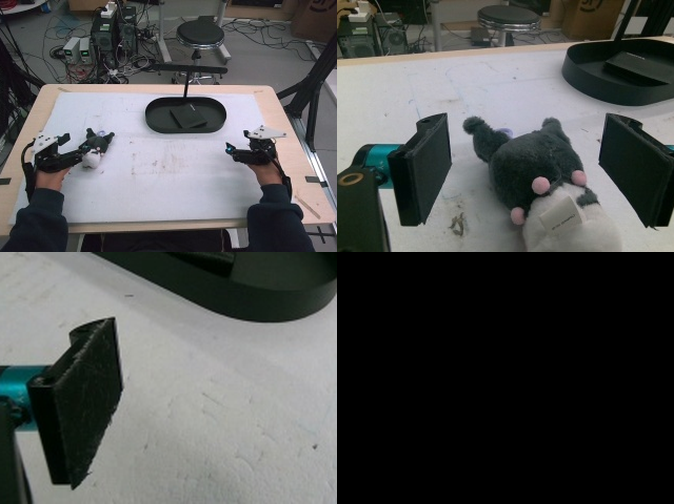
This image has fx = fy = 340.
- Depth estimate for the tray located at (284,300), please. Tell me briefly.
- Maybe 19.9 cm.
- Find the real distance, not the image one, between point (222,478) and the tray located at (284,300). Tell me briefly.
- Looks like 11.4 cm.
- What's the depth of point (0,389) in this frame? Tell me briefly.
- Approximately 8.7 cm.
